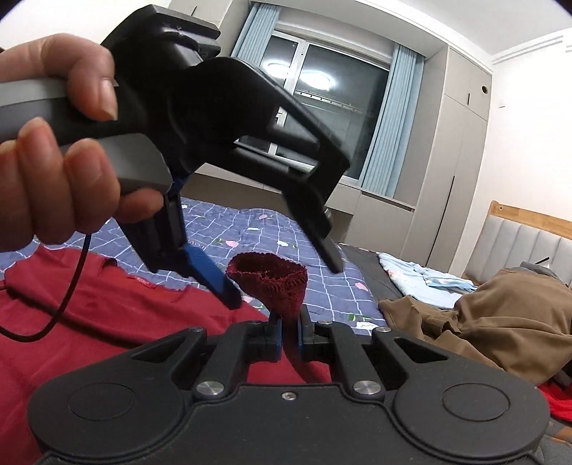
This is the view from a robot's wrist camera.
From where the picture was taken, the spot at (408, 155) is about 2.16 m away.
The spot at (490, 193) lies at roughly 1.67 m from the camera.
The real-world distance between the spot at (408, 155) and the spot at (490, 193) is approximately 0.82 m.
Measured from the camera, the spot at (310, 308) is 0.52 m away.
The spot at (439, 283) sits 1.03 m from the camera.
